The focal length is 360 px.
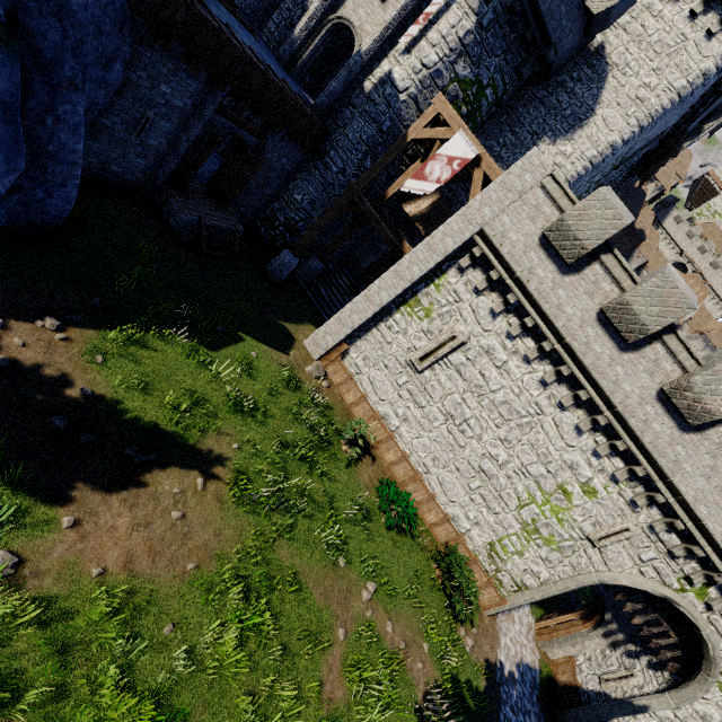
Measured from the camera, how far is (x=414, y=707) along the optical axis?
31.5 ft

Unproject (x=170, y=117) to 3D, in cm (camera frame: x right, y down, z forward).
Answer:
(-586, -750, 1113)

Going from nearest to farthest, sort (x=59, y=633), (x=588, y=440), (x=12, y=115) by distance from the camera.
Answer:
(x=59, y=633), (x=12, y=115), (x=588, y=440)

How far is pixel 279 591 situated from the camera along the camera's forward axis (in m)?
8.55

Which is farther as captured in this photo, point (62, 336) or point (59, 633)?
point (62, 336)

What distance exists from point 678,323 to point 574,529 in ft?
164

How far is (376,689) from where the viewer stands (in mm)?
9047

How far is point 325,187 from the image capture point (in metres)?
17.1

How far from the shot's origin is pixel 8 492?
594 cm

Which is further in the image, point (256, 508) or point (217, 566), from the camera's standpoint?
point (256, 508)

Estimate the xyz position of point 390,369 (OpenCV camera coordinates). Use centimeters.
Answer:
(123, 35, 1480)

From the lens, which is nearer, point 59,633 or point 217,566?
point 59,633

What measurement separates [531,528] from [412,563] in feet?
15.7

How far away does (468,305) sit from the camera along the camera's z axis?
43.5 ft

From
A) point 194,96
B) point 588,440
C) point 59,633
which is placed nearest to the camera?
point 59,633

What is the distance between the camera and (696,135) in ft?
76.5

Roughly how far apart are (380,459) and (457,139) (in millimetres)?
12622

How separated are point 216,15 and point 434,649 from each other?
20.4m

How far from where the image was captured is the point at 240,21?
13.5 metres

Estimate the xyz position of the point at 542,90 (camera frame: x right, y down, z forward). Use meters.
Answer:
(8.19, -12.22, 16.33)

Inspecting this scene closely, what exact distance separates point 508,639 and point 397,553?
725 cm

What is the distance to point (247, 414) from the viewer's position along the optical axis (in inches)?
421

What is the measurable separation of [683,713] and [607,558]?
19.8ft
